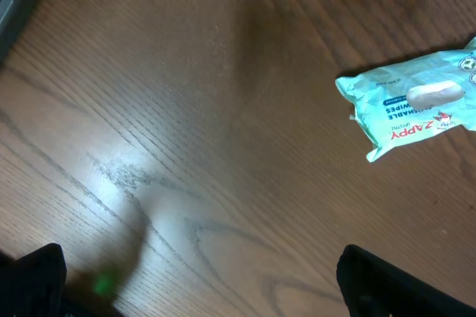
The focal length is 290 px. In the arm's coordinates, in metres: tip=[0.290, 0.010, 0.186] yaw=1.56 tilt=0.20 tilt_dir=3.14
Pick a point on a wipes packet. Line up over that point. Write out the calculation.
Wipes packet: at (405, 114)
Where the gripper would land: (199, 142)
Error right in the image ~ 0.172 m
Error up in the image ~ 0.035 m
Image right, in the arm's axes = (cos(yaw), sin(yaw)) = (cos(1.56), sin(1.56)) = (0.011, 1.000)
Image up, in the arm's axes = (-sin(yaw), cos(yaw)) = (-1.000, 0.011)
Move = error right * image right + error up * image up = 0.172 * (0.011, 1.000) + 0.035 * (-1.000, 0.011) = (-0.033, 0.172) m
Target = tip + move = (0.290, 0.010) + (-0.033, 0.172) = (0.257, 0.182) m
Distance to move = sqrt((-0.033)**2 + 0.172**2) = 0.175 m
Lined up already (within 0.02 m)? 0.175 >= 0.02, so no
